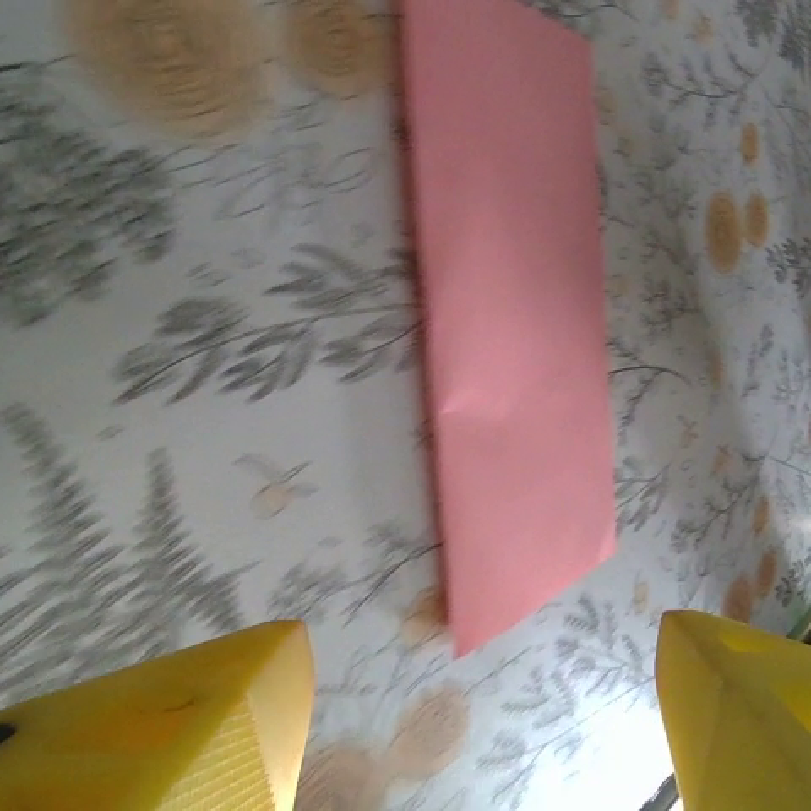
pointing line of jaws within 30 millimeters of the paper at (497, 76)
No.
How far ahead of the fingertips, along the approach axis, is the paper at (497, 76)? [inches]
6.4
